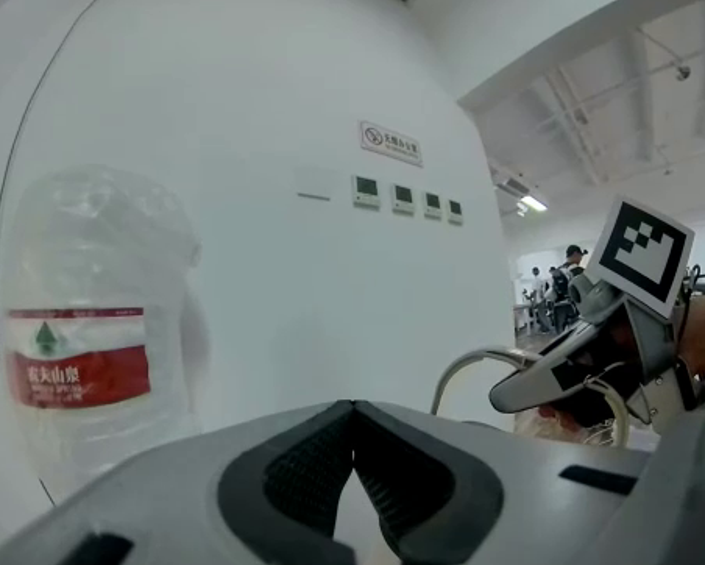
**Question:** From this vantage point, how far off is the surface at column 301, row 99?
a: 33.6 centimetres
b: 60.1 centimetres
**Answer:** b

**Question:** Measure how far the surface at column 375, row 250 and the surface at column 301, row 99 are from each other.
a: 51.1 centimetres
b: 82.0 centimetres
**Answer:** a

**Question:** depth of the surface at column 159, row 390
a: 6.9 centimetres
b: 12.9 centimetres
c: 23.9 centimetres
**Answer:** c

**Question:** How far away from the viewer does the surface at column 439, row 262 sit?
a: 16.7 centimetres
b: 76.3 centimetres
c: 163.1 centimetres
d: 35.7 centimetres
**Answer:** b

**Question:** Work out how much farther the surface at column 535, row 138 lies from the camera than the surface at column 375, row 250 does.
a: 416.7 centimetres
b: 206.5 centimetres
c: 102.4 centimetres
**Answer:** b

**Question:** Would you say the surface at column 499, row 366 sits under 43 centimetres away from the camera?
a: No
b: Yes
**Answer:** a

